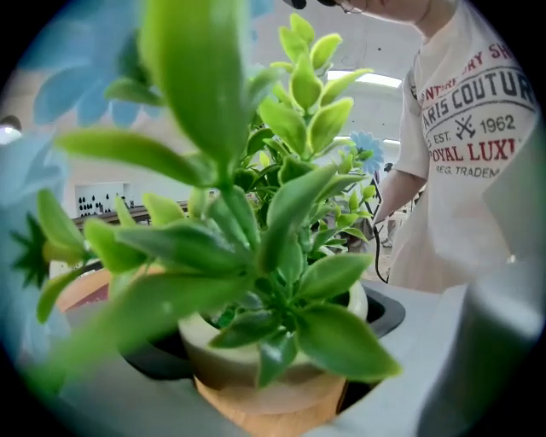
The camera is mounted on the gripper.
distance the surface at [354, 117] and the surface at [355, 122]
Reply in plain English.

Best guess: 0.17 m.

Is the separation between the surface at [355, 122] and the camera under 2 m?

No

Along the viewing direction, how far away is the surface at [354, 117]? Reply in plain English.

Maybe 3.05 m.

